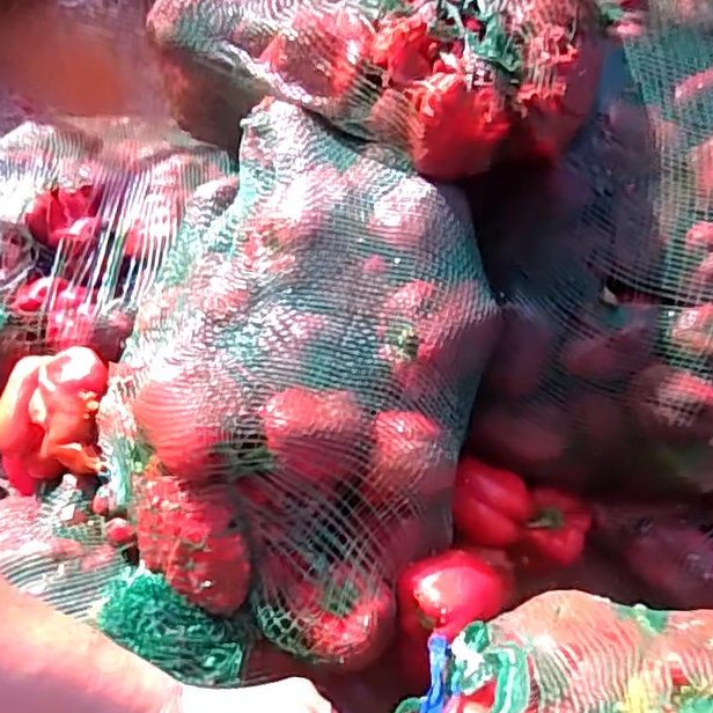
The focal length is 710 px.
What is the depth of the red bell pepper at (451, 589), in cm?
68.1
